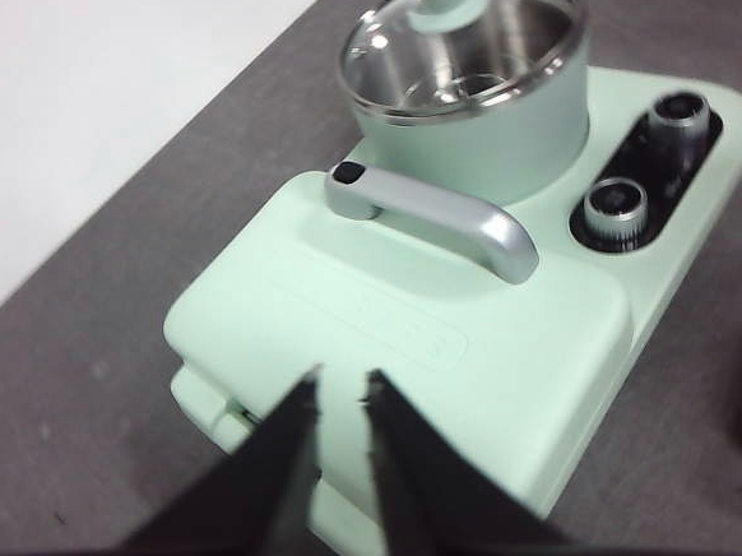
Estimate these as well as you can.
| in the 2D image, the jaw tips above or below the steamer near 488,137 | below |
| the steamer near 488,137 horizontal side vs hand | right |
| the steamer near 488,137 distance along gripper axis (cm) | 23.7 |
